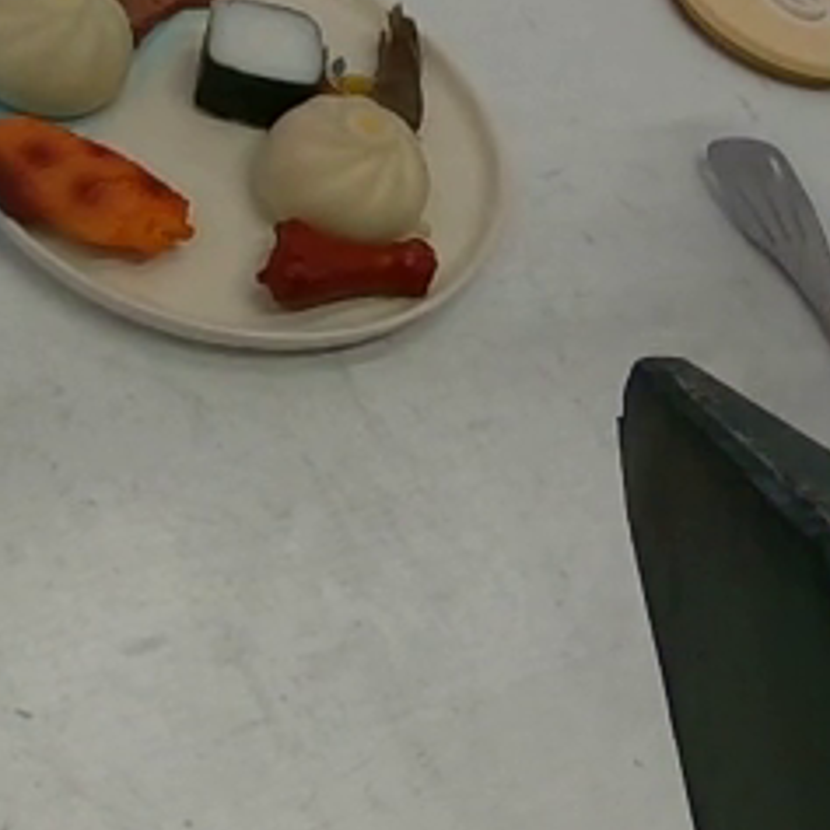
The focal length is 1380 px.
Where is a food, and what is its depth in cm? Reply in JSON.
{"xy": [54, 180], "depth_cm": 43.2}
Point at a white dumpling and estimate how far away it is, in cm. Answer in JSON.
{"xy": [47, 33], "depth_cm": 46.0}
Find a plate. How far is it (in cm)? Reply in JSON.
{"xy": [201, 295], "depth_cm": 44.7}
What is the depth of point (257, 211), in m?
0.476
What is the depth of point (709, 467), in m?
0.118
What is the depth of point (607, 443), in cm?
45.9
